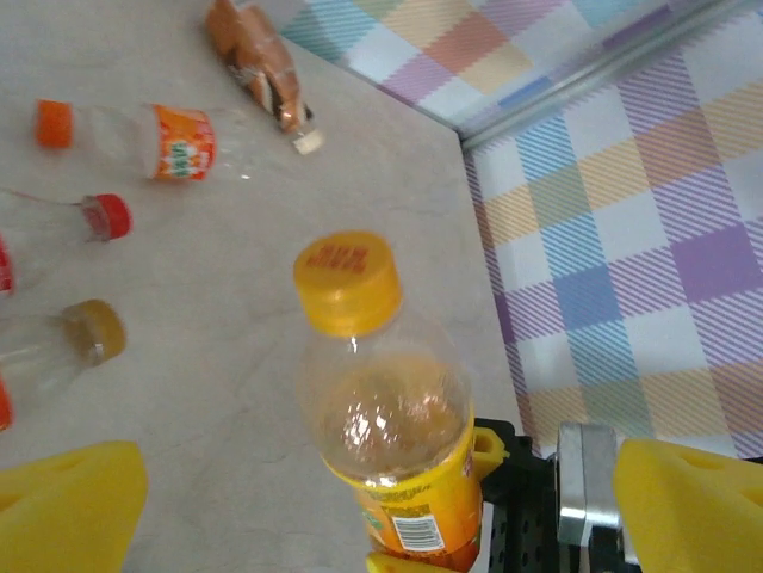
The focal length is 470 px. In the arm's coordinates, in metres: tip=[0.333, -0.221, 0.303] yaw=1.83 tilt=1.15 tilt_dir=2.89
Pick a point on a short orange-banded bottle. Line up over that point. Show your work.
Short orange-banded bottle: pixel (383, 387)
Where the gripper would land: (8, 504)
Gap right in the picture ≈ 0.043 m
Gap up in the picture ≈ 0.031 m
Picture right, in the arm's axes = (cos(yaw), sin(yaw)) = (cos(1.83), sin(1.83)) = (-0.256, 0.967)
Picture up, in the arm's axes = (-sin(yaw), cos(yaw)) = (-0.967, -0.256)
Move = gap right × picture right + gap up × picture up = 0.043 × (-0.256, 0.967) + 0.031 × (-0.967, -0.256) = (-0.041, 0.034) m
New position = tip + move = (0.333, -0.221) + (-0.041, 0.034) = (0.292, -0.187) m
Distance to move = √((-0.041)² + 0.034²) = 0.053 m
Lined up before the move (within 0.02 m)? 0.053 ≥ 0.02, so no
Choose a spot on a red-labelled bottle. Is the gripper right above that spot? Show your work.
Red-labelled bottle: pixel (41, 229)
Where the gripper would land: (8, 504)
Gap right in the picture ≈ -0.036 m (measured in the arm's xy plane; from this camera angle, the point appears right of the landing spot)
Gap up in the picture ≈ 0.152 m
Picture right, in the arm's axes = (cos(yaw), sin(yaw)) = (cos(1.83), sin(1.83)) = (-0.256, 0.967)
Picture up, in the arm's axes = (-sin(yaw), cos(yaw)) = (-0.967, -0.256)
Move = gap right × picture right + gap up × picture up = -0.036 × (-0.256, 0.967) + 0.152 × (-0.967, -0.256) = (-0.138, -0.074) m
New position = tip + move = (0.333, -0.221) + (-0.138, -0.074) = (0.195, -0.295) m
Distance to move = √((-0.138)² + (-0.074)²) = 0.157 m
Lined up (within 0.02 m)? 0.157 ≥ 0.02, so no
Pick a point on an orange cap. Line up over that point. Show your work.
Orange cap: pixel (54, 131)
Where the gripper would land: (8, 504)
Gap right in the picture ≈ -0.049 m (measured in the arm's xy plane; from this camera angle, the point appears right of the landing spot)
Gap up in the picture ≈ 0.224 m
Picture right, in the arm's axes = (cos(yaw), sin(yaw)) = (cos(1.83), sin(1.83)) = (-0.256, 0.967)
Picture up, in the arm's axes = (-sin(yaw), cos(yaw)) = (-0.967, -0.256)
Move = gap right × picture right + gap up × picture up = -0.049 × (-0.256, 0.967) + 0.224 × (-0.967, -0.256) = (-0.204, -0.105) m
New position = tip + move = (0.333, -0.221) + (-0.204, -0.105) = (0.129, -0.326) m
Distance to move = √((-0.204)² + (-0.105)²) = 0.229 m
Lined up before the move (within 0.02 m)? 0.229 ≥ 0.02, so no
